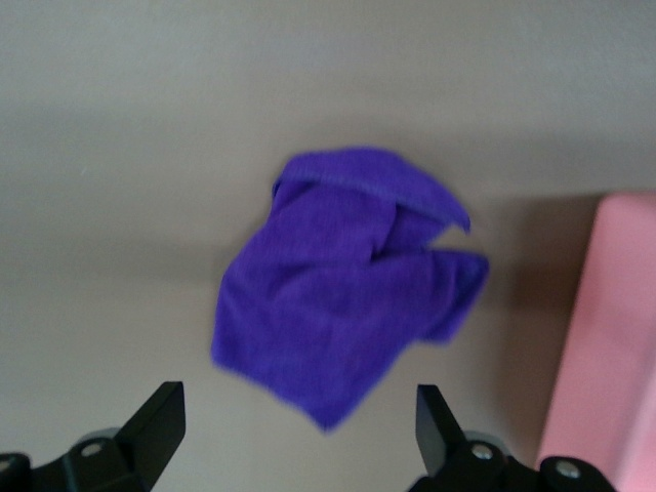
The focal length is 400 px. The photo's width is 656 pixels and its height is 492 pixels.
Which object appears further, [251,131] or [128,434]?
[251,131]

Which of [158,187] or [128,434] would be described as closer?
[128,434]

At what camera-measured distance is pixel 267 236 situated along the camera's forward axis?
0.915ft

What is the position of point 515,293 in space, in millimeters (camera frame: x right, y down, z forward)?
(145, 36, 310)

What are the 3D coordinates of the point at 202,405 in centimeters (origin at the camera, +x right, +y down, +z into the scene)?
(-12.1, 14.9, 37.3)

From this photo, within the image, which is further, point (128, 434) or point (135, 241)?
point (135, 241)

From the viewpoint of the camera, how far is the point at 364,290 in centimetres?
28.2

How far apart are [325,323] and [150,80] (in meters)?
0.21

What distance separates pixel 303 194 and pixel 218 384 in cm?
20.3

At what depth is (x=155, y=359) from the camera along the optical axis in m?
0.36

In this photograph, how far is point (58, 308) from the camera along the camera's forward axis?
34.2 centimetres

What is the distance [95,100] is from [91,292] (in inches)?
6.20

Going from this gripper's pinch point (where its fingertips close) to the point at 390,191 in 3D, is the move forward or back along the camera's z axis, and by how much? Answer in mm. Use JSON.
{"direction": "forward", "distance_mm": 96}

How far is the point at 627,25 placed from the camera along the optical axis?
23.8 centimetres

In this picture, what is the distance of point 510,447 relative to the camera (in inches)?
14.52

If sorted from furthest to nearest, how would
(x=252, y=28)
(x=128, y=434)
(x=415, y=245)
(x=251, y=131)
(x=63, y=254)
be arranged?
(x=63, y=254) → (x=415, y=245) → (x=251, y=131) → (x=252, y=28) → (x=128, y=434)

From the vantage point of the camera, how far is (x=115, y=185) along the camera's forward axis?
0.30m

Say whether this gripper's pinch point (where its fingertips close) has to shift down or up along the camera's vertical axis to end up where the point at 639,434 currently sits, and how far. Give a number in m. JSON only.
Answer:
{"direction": "down", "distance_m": 0.048}

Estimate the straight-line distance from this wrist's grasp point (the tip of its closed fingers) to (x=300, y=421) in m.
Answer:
0.23

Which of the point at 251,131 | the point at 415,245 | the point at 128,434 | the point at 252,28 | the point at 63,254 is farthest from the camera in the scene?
the point at 63,254

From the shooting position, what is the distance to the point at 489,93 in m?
0.26

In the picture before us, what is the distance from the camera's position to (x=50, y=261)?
32.5cm

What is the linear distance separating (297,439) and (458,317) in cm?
19.9

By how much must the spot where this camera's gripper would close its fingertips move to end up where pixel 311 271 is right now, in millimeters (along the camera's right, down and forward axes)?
(-3, -43, 116)

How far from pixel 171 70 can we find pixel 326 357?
241mm

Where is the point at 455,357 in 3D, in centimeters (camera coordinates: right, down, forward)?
(10.6, 9.3, 33.6)

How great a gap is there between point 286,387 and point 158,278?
146mm
